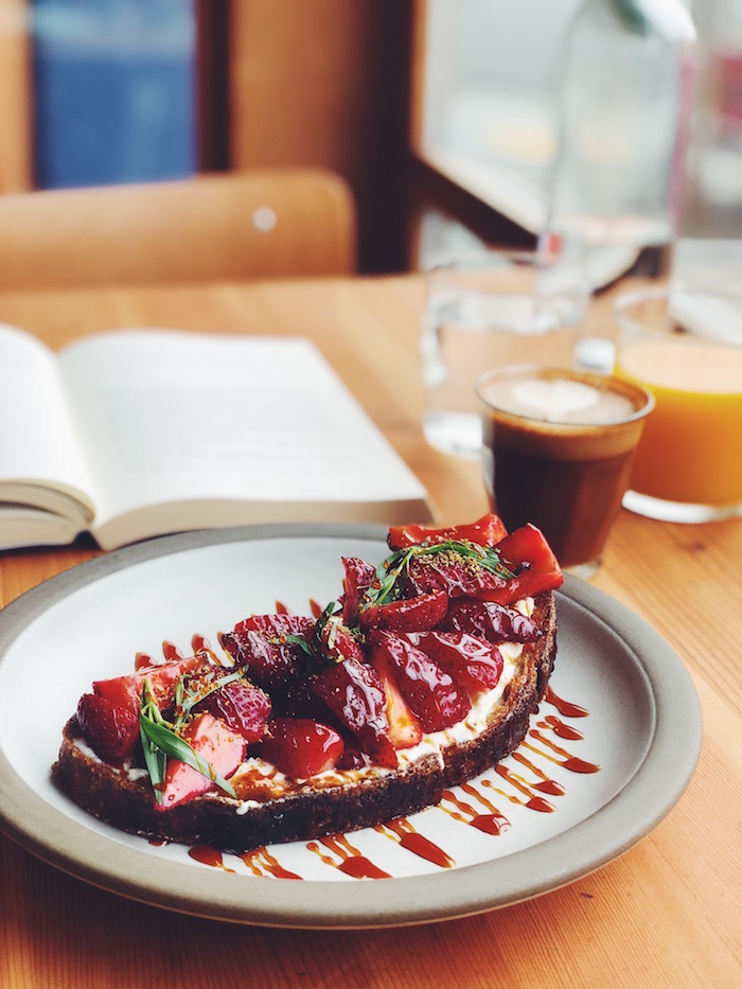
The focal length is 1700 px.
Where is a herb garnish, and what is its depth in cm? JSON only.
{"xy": [404, 557], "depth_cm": 57.2}
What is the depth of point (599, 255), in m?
1.032
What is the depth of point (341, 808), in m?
0.514
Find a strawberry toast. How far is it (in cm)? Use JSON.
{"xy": [328, 702], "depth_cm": 51.9}
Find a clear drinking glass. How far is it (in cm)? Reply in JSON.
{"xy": [560, 453], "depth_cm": 65.9}
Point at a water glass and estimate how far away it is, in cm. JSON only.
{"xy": [492, 331], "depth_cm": 78.0}
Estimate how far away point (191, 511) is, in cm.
69.4
